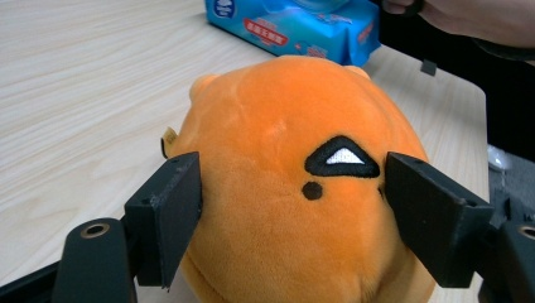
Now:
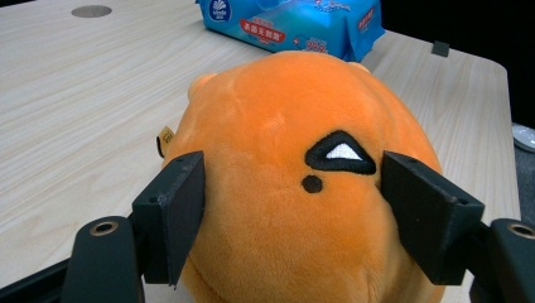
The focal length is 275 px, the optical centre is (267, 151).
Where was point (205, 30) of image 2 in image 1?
[207, 24]
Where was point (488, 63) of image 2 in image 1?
[470, 86]
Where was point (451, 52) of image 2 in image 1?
[437, 72]
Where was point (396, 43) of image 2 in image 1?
[390, 58]
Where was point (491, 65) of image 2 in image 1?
[472, 88]
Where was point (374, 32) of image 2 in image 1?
[371, 45]
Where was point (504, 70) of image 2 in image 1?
[483, 94]
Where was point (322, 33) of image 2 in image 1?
[323, 42]
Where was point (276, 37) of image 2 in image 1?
[279, 40]
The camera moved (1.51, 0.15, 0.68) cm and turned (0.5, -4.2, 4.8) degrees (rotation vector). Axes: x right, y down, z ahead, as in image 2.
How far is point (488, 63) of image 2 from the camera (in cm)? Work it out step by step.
Match in image 1: (470, 86)
Lens distortion: small
Without the rotation = (470, 86) rotated by (-0.5, 4.2, -4.8) degrees = (496, 66)
Shift in x = 496 - 488 = 8 px, too small to triangulate
Depth by eye ≈ 36.2 cm
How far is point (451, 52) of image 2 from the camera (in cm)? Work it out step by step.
Match in image 1: (437, 72)
Lens distortion: small
Without the rotation = (437, 72) rotated by (-0.5, 4.2, -4.8) degrees = (458, 55)
Shift in x = 458 - 451 = 7 px, too small to triangulate
Depth by eye ≈ 37.7 cm
